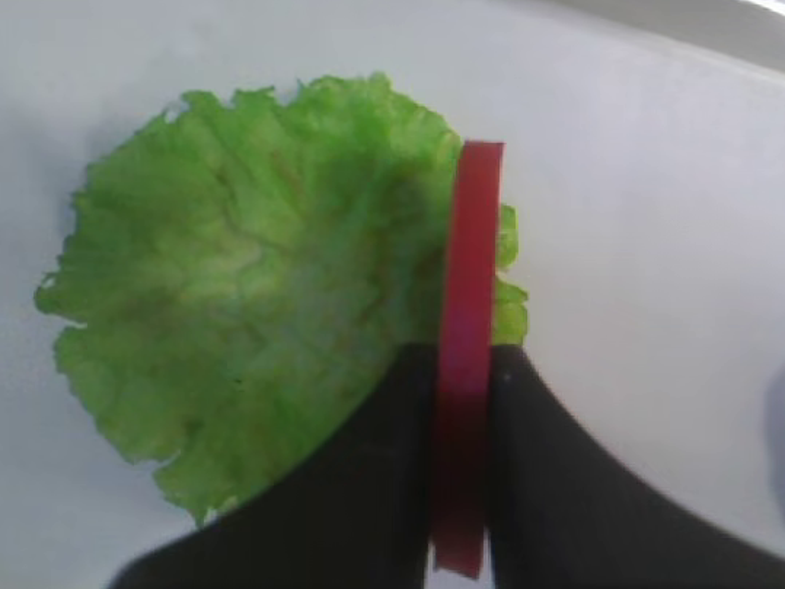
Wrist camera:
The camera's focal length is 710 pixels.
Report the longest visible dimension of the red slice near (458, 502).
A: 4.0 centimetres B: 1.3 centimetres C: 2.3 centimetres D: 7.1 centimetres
D: 7.1 centimetres
